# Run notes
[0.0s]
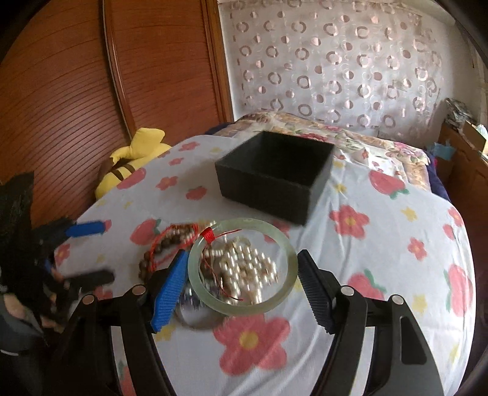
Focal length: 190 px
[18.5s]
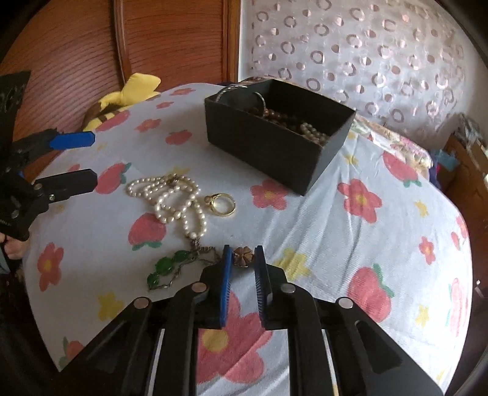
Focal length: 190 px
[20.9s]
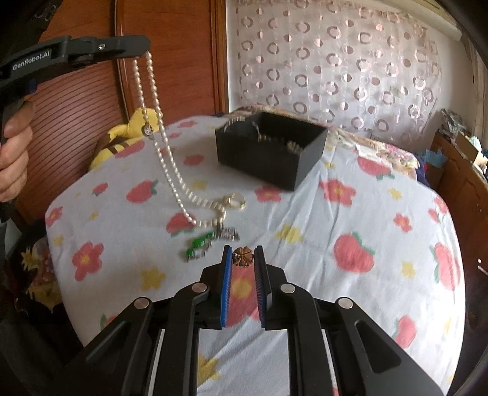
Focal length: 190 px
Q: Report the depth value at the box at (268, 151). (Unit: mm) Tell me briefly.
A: Roughly 215 mm from the viewpoint.
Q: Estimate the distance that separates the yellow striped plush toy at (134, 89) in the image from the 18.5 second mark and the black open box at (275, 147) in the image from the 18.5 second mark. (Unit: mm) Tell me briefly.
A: About 613 mm.
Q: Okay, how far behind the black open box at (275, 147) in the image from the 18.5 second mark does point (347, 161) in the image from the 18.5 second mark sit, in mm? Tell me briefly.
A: Estimated 53 mm.
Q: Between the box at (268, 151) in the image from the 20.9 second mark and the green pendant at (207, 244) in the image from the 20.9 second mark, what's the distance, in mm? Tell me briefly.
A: Approximately 125 mm.
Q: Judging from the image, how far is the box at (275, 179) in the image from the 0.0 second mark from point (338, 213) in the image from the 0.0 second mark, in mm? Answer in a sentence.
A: My estimate is 104 mm.
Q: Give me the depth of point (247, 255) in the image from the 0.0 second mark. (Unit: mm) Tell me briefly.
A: 185 mm.
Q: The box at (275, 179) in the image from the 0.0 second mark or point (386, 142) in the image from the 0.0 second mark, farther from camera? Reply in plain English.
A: Point (386, 142) in the image from the 0.0 second mark, I'd say.
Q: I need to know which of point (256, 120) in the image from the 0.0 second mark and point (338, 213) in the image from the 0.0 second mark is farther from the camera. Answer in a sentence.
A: I think point (256, 120) in the image from the 0.0 second mark.
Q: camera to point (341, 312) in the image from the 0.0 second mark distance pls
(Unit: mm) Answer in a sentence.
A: The camera is 63 mm from point (341, 312) in the image from the 0.0 second mark.
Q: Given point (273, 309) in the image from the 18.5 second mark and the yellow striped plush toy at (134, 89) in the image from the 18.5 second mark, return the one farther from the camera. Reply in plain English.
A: The yellow striped plush toy at (134, 89) in the image from the 18.5 second mark.
